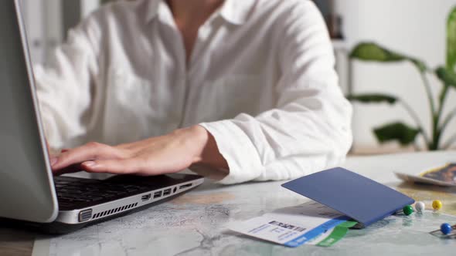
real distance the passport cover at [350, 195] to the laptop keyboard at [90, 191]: 26 cm.
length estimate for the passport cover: 13 cm.
